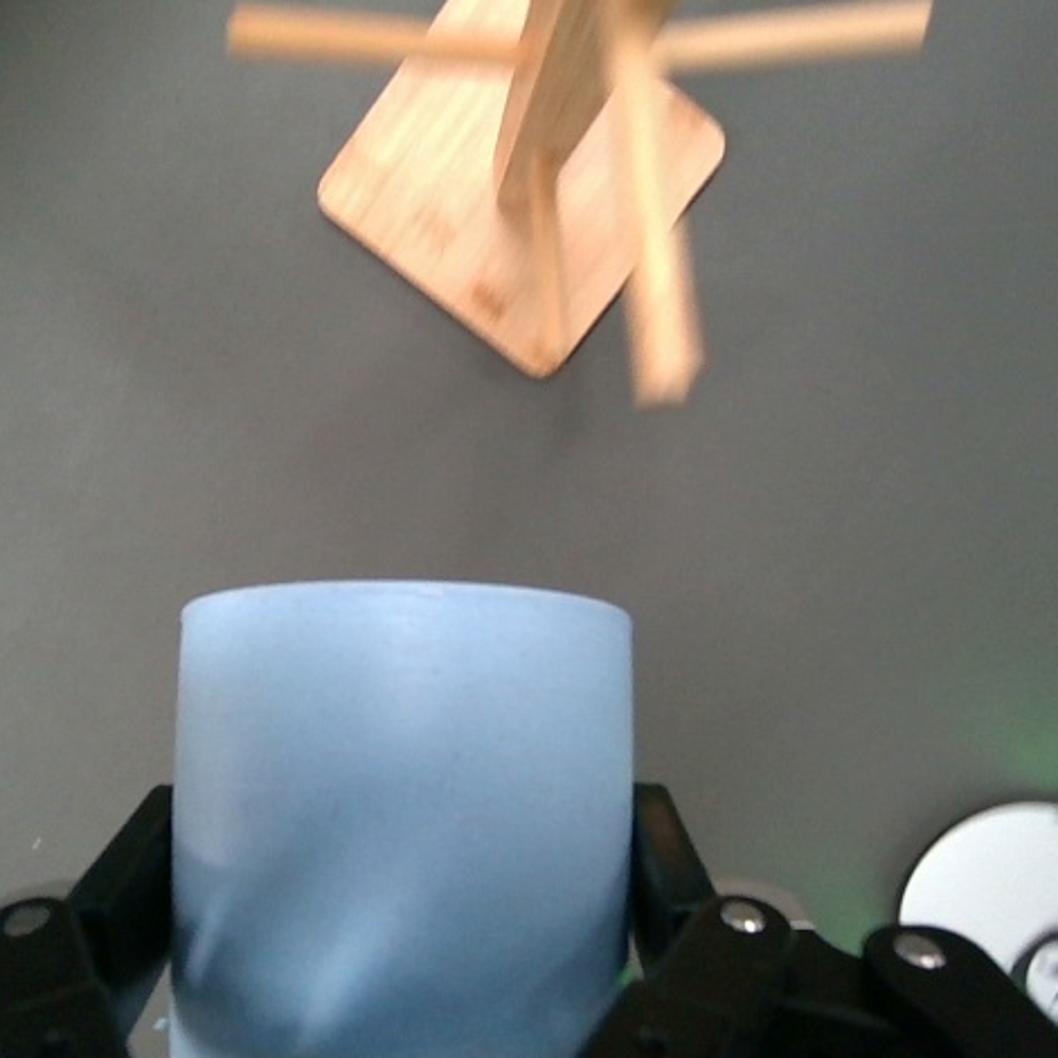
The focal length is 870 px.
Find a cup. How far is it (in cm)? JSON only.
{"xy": [406, 777], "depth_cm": 10.8}
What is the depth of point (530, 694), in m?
0.114
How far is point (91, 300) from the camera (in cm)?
48.3
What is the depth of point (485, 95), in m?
0.451
